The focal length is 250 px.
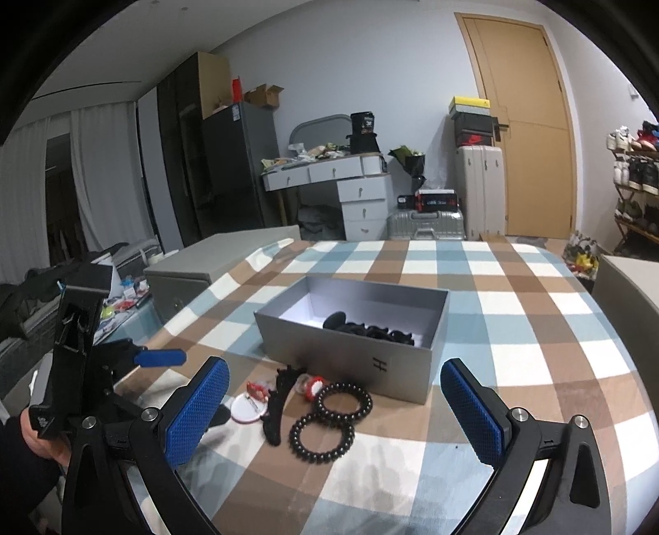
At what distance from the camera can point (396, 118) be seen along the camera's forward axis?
171.3 centimetres

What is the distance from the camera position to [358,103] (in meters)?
1.745

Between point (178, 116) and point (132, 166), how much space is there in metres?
1.015

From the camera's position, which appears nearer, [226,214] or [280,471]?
[280,471]

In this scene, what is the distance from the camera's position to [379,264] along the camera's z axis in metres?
0.499

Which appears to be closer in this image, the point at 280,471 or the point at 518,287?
the point at 280,471

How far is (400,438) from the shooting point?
168 mm

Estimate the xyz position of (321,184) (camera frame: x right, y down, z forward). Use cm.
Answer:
(-12.6, -89.6, 211.9)

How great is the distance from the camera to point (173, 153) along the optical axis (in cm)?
207.0

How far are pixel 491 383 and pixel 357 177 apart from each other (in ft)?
5.500

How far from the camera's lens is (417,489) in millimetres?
125

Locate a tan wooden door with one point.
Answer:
(531, 136)

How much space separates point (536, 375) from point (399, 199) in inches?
59.46

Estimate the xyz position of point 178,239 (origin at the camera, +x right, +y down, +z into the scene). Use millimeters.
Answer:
(-1871, -550, 2566)

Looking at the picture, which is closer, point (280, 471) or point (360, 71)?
point (280, 471)

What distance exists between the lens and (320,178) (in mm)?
1710

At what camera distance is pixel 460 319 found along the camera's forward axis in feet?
0.957

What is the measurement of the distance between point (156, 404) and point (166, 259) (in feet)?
2.140
